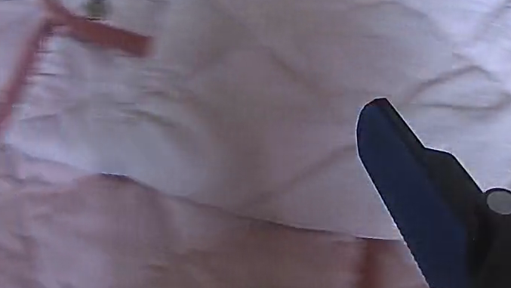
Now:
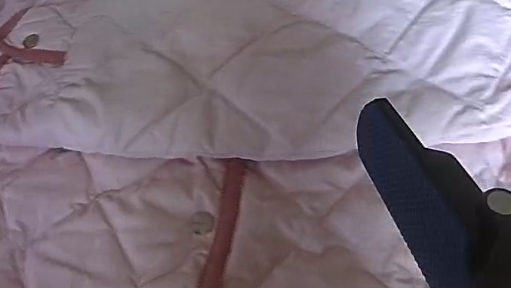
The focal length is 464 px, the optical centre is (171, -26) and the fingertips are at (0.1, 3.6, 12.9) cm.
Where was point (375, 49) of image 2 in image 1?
out of view
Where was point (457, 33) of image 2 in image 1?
out of view
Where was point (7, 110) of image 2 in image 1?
[54, 110]
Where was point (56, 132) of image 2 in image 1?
[129, 160]
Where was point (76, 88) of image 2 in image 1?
[168, 102]
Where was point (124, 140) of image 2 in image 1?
[227, 188]
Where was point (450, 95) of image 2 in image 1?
out of view
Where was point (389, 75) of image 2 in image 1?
out of view
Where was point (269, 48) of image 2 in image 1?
[437, 96]
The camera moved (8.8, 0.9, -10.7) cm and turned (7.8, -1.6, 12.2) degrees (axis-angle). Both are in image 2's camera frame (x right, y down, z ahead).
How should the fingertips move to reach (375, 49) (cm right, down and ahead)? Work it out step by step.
Same point in image 1: out of view, so can't triangulate
Depth by eye ≈ 26.5 cm
Right of the camera ≈ 12.6 cm
Down from the camera ≈ 4.7 cm
From the fingertips = (right, down, depth) − fingertips = (12.6, 4.7, 26.5) − (0.1, 3.6, 12.9) = (12.5, 1.1, 13.6) cm
Between the fingers? no
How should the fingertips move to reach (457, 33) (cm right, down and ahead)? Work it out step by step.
Same point in image 1: out of view, so can't triangulate
Depth by eye ≈ 24.5 cm
Right of the camera ≈ 17.7 cm
Down from the camera ≈ 3.7 cm
From the fingertips = (right, down, depth) − fingertips = (17.7, 3.7, 24.5) − (0.1, 3.6, 12.9) = (17.6, 0.1, 11.6) cm
Between the fingers? no
